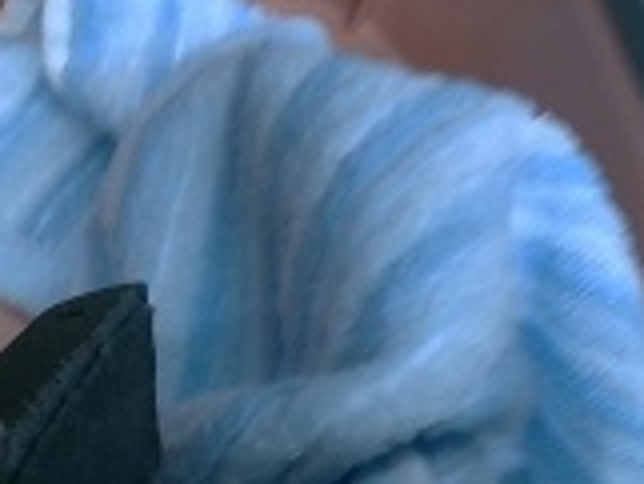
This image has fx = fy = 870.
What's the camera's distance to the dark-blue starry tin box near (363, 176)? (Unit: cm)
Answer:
Not found
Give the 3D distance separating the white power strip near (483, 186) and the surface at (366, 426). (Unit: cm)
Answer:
No white power strip in view
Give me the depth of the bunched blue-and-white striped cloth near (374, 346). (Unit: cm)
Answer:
12.5 centimeters
